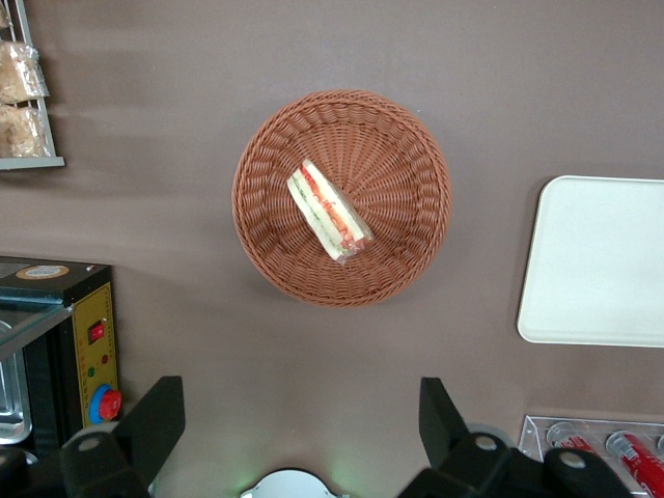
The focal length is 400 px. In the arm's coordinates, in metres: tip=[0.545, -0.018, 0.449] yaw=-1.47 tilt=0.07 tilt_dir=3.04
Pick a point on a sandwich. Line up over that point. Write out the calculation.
Sandwich: pixel (329, 211)
Going straight down, the gripper lands at: (326, 232)
Offset right in the image ≈ 0.003 m
Offset up in the image ≈ 0.024 m
Image right, in the arm's axes = (cos(yaw), sin(yaw)) = (cos(-1.47), sin(-1.47)) = (0.101, -0.995)
Image up, in the arm's axes = (-sin(yaw), cos(yaw)) = (0.995, 0.101)
Move = offset right × image right + offset up × image up = 0.003 × (0.101, -0.995) + 0.024 × (0.995, 0.101) = (0.024, -0.001) m
New position = tip + move = (0.545, -0.018) + (0.024, -0.001) = (0.569, -0.019) m
Length of the move = √(0.024² + (-0.001)²) = 0.024 m
Already lined up (within 0.02 m)? 0.024 ≥ 0.02, so no
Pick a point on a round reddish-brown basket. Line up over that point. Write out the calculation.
Round reddish-brown basket: pixel (270, 229)
Going straight down, the gripper lands at: (326, 232)
Offset right in the image ≈ -0.086 m
Offset up in the image ≈ -0.013 m
Image right, in the arm's axes = (cos(yaw), sin(yaw)) = (cos(-1.47), sin(-1.47)) = (0.101, -0.995)
Image up, in the arm's axes = (-sin(yaw), cos(yaw)) = (0.995, 0.101)
Move = offset right × image right + offset up × image up = -0.086 × (0.101, -0.995) + (-0.013) × (0.995, 0.101) = (-0.022, 0.084) m
New position = tip + move = (0.545, -0.018) + (-0.022, 0.084) = (0.523, 0.066) m
Length of the move = √((-0.022)² + 0.084²) = 0.087 m
Already lined up (within 0.02 m)? 0.087 ≥ 0.02, so no
